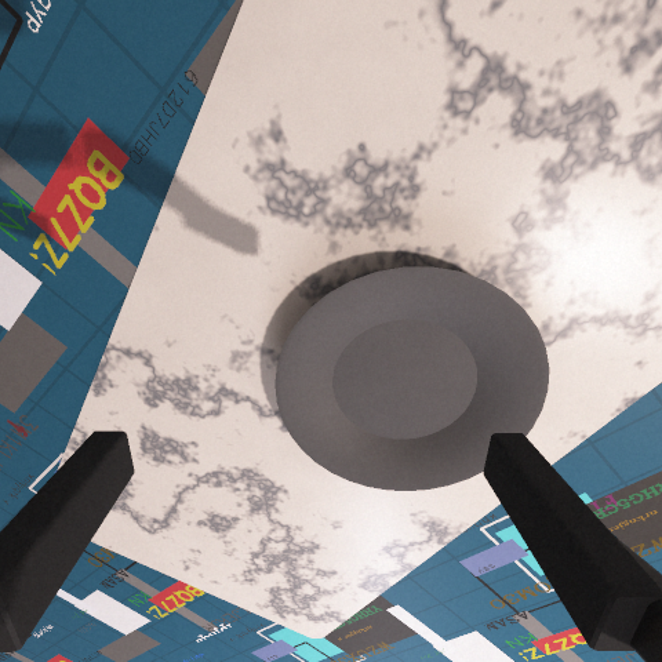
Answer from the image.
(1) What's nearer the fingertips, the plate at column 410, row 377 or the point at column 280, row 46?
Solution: The plate is the nearer one.
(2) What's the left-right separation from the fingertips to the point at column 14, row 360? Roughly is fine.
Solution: Approximately 211 millimetres to the left.
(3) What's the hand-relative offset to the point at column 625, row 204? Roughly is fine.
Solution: 157 millimetres to the right, 60 millimetres up and 110 millimetres forward.
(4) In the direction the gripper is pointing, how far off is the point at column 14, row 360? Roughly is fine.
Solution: Roughly 156 millimetres ahead of the tips.
